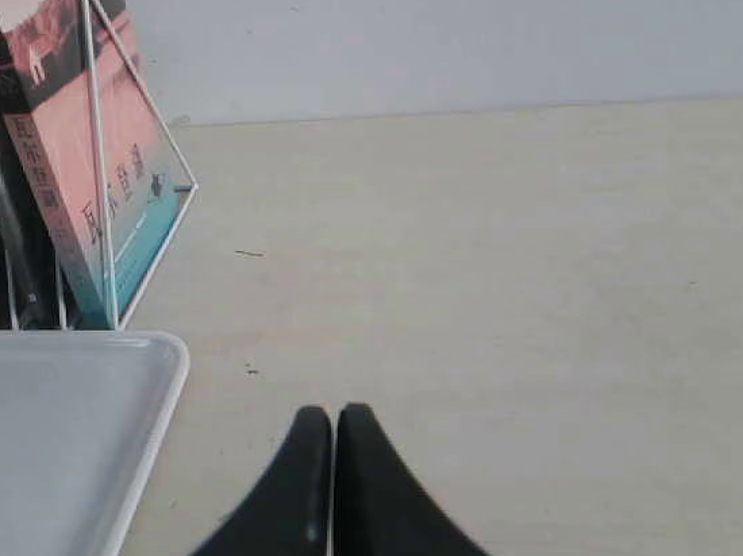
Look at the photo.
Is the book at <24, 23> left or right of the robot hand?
left

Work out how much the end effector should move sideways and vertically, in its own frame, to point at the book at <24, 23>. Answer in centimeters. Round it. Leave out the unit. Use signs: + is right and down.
(-15, -7)

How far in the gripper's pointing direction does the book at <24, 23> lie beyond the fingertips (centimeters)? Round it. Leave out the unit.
25

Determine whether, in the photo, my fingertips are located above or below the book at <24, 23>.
below

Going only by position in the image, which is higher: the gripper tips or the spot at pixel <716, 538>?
the gripper tips

